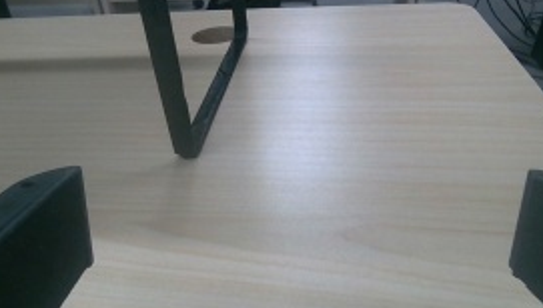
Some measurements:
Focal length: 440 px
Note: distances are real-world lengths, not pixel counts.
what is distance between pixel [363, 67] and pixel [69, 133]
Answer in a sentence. Between pixel [363, 67] and pixel [69, 133], the distance is 206 mm.
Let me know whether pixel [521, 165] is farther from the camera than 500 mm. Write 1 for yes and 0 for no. 0
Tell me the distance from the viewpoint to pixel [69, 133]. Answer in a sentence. Pixel [69, 133] lies at roughly 270 mm from the camera.
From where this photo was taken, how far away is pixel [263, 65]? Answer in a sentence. The distance from the camera to pixel [263, 65] comes out to 334 mm.
